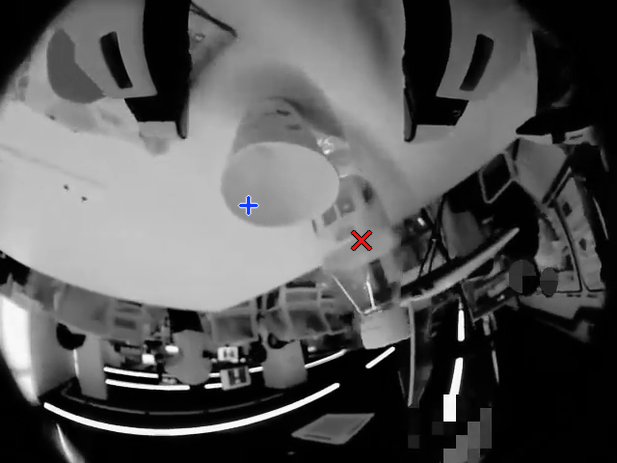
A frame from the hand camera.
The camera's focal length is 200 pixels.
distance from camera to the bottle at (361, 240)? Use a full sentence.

The bottle at (361, 240) lies at roughly 11.8 cm from the camera.

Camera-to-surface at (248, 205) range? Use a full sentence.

The distance between the lens and the surface at (248, 205) is 12.9 cm.

